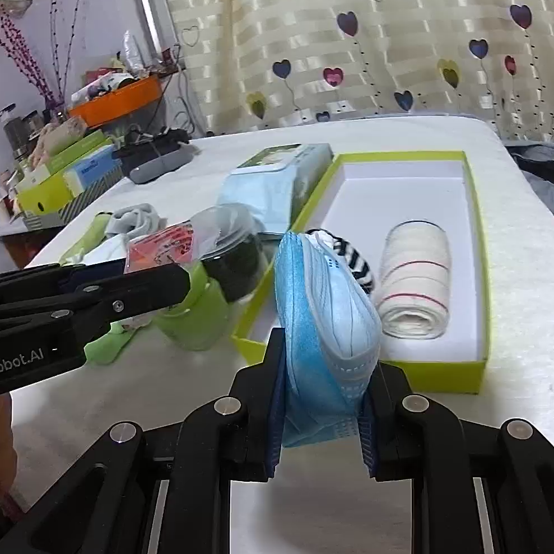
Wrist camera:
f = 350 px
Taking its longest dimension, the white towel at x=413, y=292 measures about 0.076 m.
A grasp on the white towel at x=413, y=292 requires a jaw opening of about 0.042 m.
